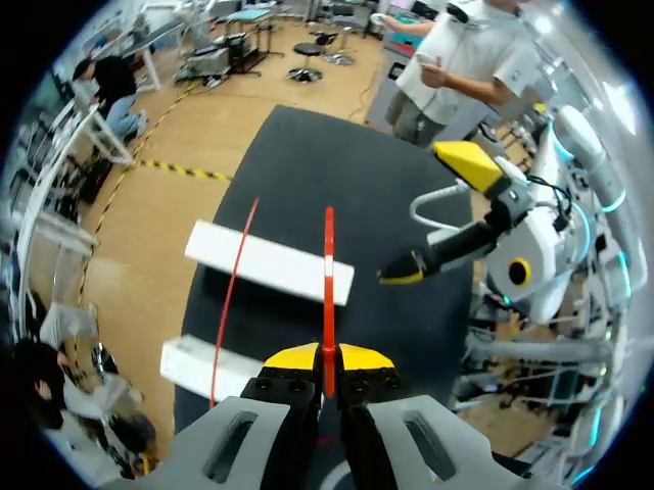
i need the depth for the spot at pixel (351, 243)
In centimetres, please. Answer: Looks like 47.4 cm.
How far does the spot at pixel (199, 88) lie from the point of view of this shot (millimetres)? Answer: Close to 1413 mm.
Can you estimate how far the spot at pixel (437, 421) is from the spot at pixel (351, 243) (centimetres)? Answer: Looks like 43.7 cm.
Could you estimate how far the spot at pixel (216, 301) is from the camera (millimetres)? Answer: About 386 mm from the camera.
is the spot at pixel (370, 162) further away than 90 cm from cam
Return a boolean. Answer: False
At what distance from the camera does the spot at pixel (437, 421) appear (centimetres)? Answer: Looks like 4.2 cm.
